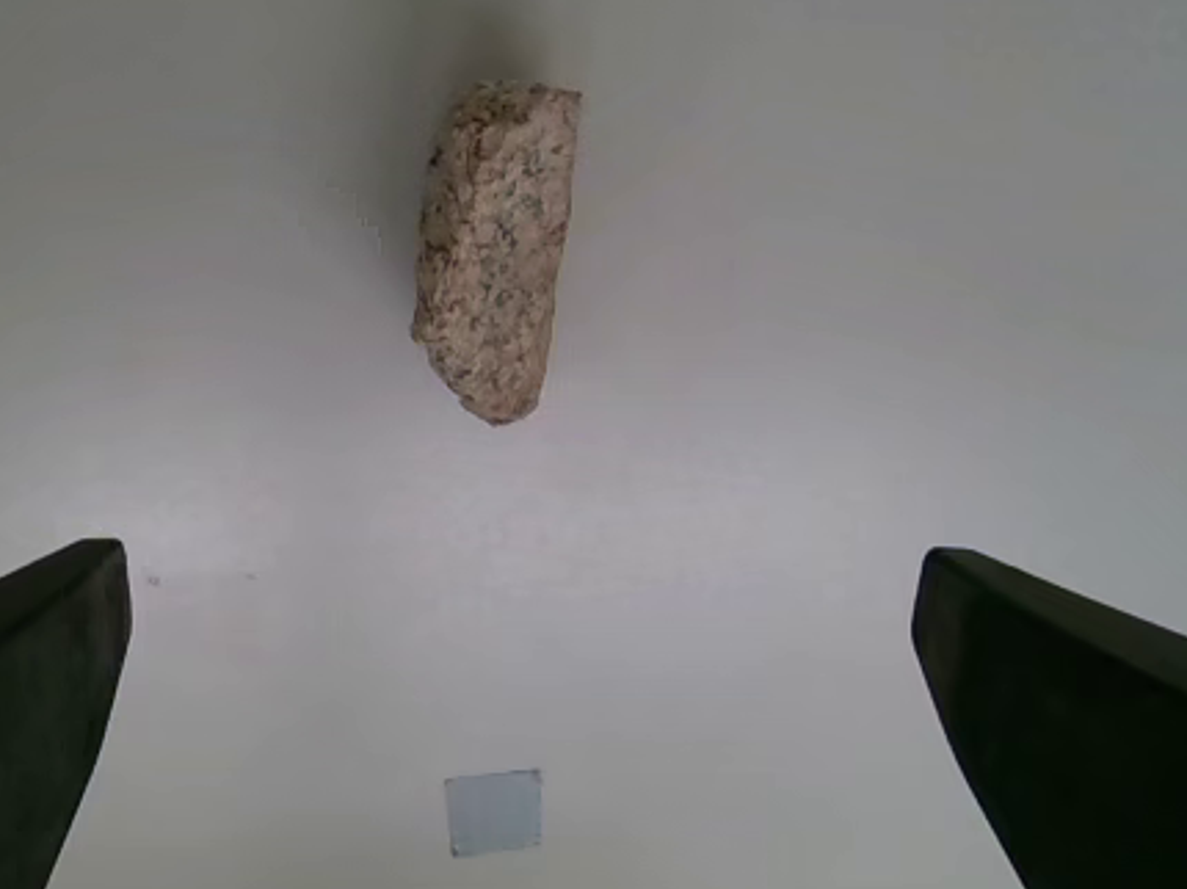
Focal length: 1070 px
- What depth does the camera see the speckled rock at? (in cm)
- The camera is 17 cm from the speckled rock.
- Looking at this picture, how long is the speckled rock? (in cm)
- 6 cm end to end.
